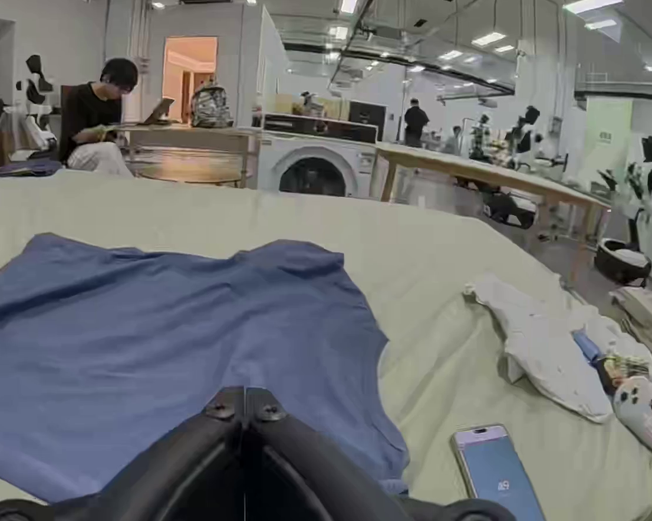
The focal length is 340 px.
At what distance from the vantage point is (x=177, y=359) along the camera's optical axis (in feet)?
1.15

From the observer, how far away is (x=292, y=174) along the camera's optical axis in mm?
1695

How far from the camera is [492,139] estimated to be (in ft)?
19.72

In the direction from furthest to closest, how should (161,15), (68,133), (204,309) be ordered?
(161,15) → (68,133) → (204,309)

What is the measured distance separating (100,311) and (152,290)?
9.1 centimetres

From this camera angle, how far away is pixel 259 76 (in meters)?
5.89

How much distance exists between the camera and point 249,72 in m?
5.63

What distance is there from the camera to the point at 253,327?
431mm

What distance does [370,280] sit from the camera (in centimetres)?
62.8

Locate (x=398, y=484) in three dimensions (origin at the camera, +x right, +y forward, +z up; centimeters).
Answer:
(7.5, 25.6, -19.6)

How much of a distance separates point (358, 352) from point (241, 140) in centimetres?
156.0

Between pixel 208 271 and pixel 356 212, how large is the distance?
60.2cm

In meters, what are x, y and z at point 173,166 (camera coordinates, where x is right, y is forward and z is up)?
(-0.942, 1.887, 0.596)

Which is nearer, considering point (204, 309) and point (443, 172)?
point (204, 309)

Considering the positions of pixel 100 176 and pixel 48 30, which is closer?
pixel 100 176

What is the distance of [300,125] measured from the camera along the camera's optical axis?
157.4 cm

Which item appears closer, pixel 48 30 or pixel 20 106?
pixel 20 106

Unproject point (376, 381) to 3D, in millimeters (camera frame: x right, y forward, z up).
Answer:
(65, 384, -141)

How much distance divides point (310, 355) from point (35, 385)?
0.32 m

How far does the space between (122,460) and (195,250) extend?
452mm

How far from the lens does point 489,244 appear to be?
96.9cm

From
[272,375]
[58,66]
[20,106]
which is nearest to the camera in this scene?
[272,375]

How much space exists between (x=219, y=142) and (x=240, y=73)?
4.98m
